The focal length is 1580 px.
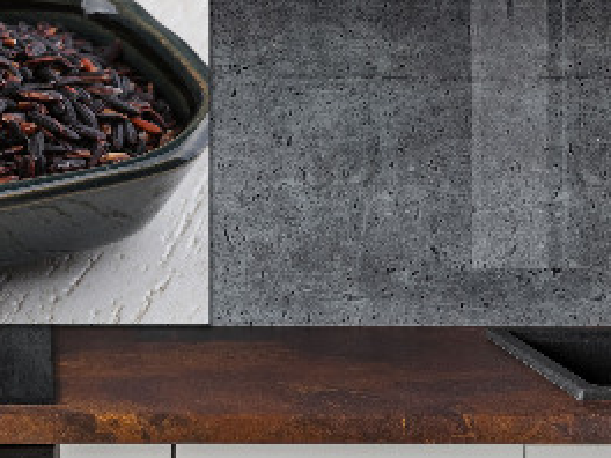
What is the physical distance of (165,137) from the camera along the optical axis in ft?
7.42

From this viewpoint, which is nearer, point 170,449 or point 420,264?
point 170,449

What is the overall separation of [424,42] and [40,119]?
0.60 m

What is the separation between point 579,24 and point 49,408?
43.7 inches

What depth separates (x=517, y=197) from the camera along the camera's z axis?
96.5 inches

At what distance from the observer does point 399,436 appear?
69.8 inches

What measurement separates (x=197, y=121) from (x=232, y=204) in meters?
0.17

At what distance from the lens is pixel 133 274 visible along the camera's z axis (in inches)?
92.4

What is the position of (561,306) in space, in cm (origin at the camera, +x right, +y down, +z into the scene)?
(38, 12, 248)

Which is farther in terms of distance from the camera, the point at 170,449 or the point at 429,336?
the point at 429,336

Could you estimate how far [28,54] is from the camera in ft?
7.30

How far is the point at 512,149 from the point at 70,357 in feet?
2.52

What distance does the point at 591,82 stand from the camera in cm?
245

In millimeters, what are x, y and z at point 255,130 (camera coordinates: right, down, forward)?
(-76, -148, 2383)

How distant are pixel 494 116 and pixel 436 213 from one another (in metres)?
0.17

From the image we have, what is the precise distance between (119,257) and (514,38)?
26.7 inches

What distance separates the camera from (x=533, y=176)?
2.45 m

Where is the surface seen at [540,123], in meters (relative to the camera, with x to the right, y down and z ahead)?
(0.35, -0.16, 2.45)

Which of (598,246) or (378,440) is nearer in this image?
(378,440)

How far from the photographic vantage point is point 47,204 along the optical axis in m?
2.15

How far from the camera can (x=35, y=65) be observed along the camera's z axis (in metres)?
2.23
